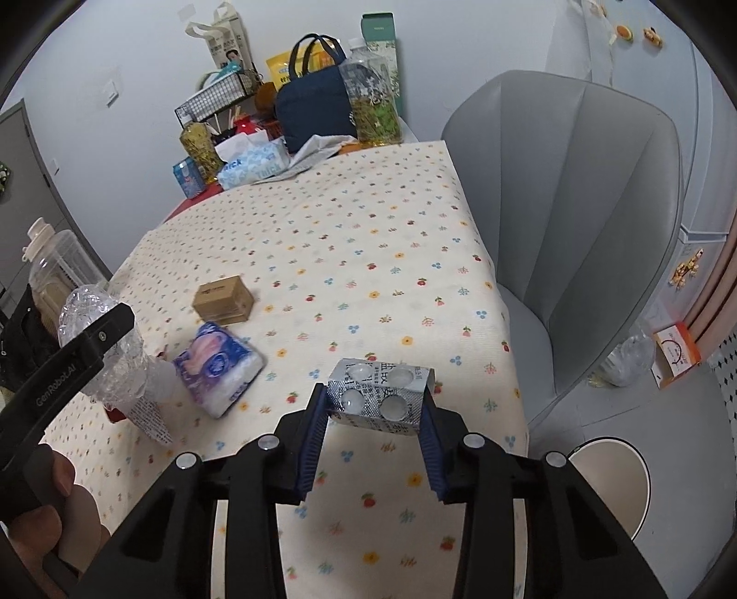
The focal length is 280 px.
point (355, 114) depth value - 42.8 cm
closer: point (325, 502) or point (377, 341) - point (325, 502)
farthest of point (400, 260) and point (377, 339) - point (400, 260)
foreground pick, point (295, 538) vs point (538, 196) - point (295, 538)
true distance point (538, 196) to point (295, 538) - 55.8 cm
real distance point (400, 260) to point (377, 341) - 8.2 cm
